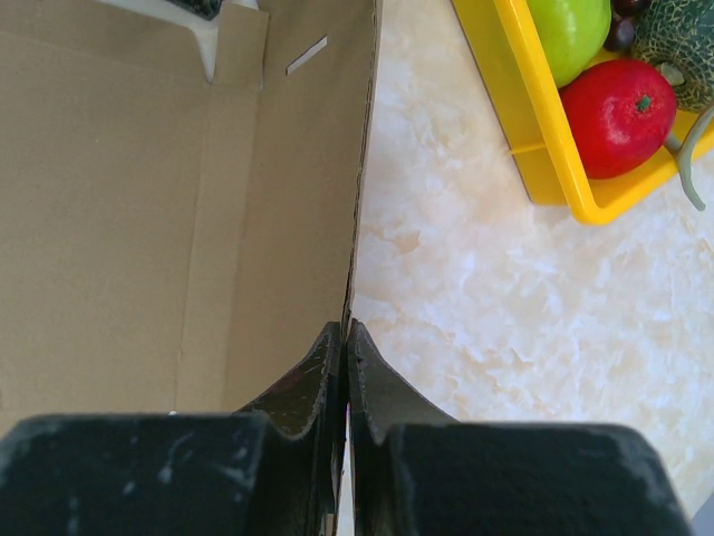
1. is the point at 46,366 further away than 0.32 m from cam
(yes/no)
No
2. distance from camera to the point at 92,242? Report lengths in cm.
23.3
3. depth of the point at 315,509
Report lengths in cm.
6.1
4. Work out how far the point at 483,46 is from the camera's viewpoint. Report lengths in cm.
28.5
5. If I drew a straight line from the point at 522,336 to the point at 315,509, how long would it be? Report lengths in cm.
31.7
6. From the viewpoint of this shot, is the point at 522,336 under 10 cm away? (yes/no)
No
